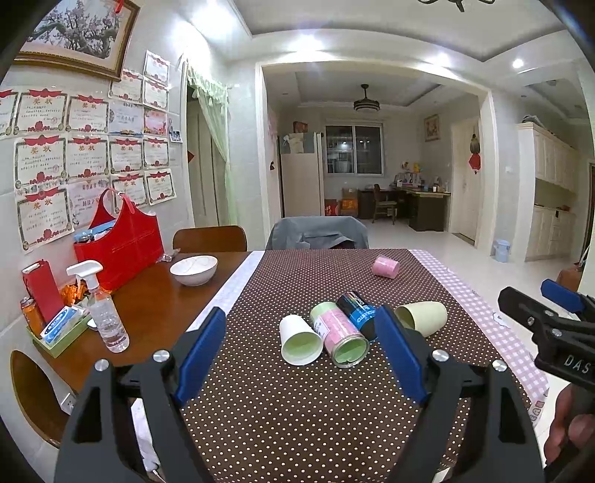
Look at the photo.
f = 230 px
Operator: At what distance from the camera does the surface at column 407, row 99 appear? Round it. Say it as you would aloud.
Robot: three hundred fifty centimetres
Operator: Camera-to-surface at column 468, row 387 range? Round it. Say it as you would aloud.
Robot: five centimetres
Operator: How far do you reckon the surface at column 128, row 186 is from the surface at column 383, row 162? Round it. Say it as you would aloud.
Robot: five hundred two centimetres
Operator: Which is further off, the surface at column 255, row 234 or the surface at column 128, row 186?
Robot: the surface at column 255, row 234
